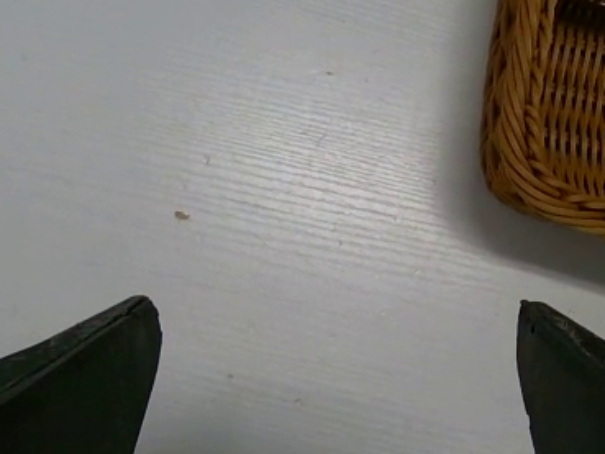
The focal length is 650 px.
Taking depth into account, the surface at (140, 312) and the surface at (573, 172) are 0.25 meters apart.
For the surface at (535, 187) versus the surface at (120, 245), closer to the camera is the surface at (535, 187).
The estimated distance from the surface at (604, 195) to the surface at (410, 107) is 0.11 meters.
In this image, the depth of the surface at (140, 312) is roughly 0.14 meters.
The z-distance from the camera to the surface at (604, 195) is 0.32 meters.
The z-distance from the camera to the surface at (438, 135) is 0.32 meters.
